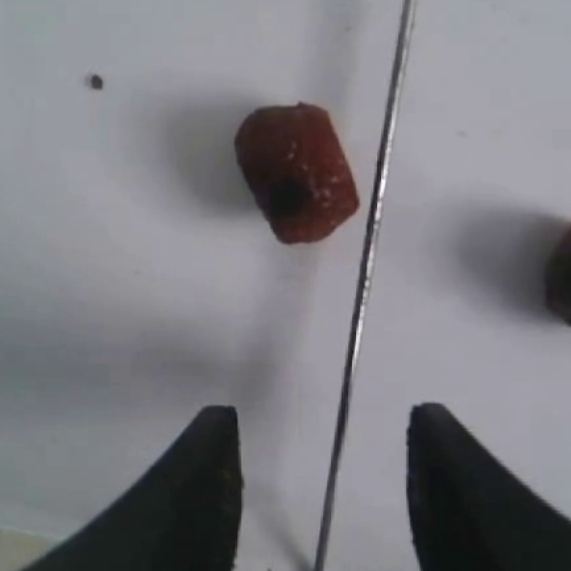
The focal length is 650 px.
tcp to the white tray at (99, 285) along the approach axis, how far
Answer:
~3.6 centimeters
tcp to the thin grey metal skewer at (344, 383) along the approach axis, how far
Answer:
~2.7 centimeters
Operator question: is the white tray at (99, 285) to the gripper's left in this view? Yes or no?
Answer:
yes
